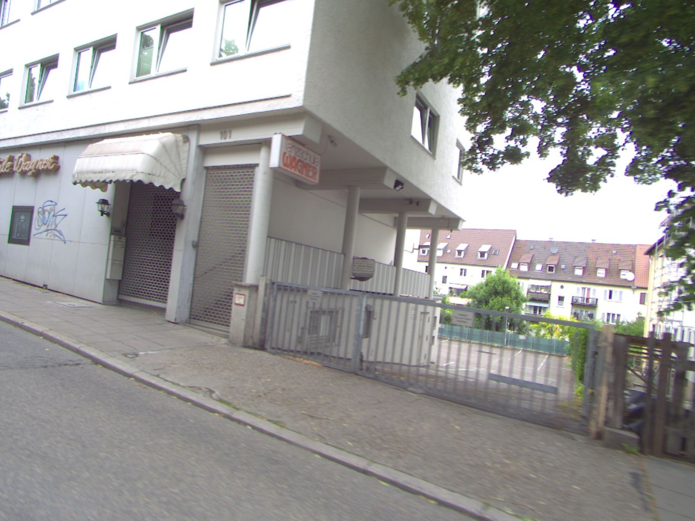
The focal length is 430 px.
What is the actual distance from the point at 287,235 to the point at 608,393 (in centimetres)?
840

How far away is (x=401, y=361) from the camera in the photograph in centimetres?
1438

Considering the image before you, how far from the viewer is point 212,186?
9.27m

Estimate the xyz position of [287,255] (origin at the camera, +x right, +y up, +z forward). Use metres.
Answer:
(-1.25, 0.09, 8.88)

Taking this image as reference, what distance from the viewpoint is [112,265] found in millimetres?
9994

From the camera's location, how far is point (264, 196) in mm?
8058

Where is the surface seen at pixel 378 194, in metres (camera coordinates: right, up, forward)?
(0.98, 1.99, 13.59)

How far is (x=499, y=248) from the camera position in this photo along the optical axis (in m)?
66.2

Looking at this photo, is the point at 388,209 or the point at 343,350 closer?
the point at 343,350

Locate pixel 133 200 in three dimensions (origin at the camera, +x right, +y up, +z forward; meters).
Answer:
(-5.30, 1.42, 10.52)

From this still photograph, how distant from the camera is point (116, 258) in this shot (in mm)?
10071

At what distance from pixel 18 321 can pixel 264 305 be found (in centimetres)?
409

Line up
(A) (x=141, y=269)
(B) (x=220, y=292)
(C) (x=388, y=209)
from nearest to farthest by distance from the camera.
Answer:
(B) (x=220, y=292) → (A) (x=141, y=269) → (C) (x=388, y=209)

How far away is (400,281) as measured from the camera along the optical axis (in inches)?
549

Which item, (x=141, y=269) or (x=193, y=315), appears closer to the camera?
(x=193, y=315)

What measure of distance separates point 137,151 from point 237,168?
2.14 m

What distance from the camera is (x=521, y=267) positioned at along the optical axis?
209ft

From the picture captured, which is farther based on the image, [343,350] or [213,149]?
[343,350]

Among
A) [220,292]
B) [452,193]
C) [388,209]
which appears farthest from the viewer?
[452,193]

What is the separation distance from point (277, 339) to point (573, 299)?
59.9m

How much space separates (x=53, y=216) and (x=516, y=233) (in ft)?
219

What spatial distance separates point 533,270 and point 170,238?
6188cm

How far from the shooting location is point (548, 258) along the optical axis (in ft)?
210
